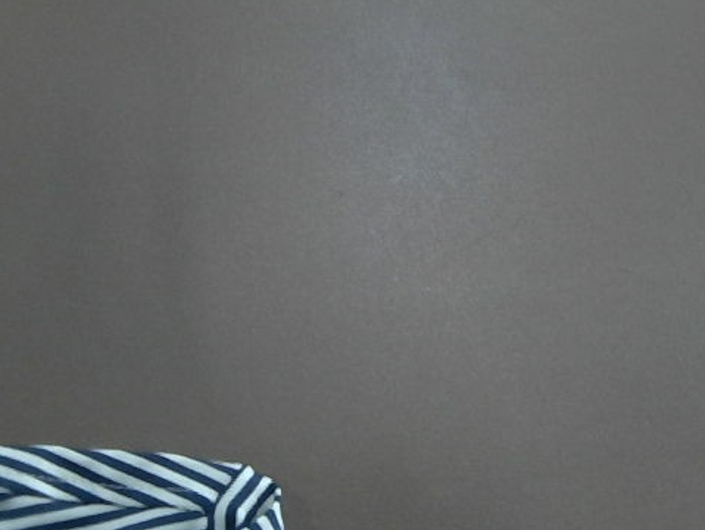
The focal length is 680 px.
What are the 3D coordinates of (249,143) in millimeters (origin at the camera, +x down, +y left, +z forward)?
(-46, 39, 258)

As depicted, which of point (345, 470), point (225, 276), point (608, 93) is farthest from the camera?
point (608, 93)

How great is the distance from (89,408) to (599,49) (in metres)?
0.239

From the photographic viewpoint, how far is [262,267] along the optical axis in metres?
0.240

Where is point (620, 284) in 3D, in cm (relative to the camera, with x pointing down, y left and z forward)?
(0.7, -9.6, 24.5)

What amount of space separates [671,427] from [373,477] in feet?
0.332

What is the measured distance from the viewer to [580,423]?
0.225 m

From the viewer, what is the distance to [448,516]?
211 millimetres

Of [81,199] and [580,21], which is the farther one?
[580,21]

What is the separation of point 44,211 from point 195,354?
7.8 cm

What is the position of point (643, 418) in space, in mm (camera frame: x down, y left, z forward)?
(51, -97, 227)

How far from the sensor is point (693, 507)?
0.217m

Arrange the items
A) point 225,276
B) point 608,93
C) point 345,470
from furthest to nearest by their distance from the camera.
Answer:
1. point 608,93
2. point 225,276
3. point 345,470

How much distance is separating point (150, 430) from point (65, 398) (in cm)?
3.0

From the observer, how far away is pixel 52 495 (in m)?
0.200

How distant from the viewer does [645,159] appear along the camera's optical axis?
0.265 metres

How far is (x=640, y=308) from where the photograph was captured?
24.2 centimetres

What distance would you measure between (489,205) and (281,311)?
0.284ft

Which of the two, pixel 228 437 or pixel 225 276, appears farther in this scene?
pixel 225 276

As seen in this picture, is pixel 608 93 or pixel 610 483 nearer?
pixel 610 483

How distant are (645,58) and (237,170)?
0.172 m

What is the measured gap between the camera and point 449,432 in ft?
0.726

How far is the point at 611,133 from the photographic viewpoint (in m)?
0.269
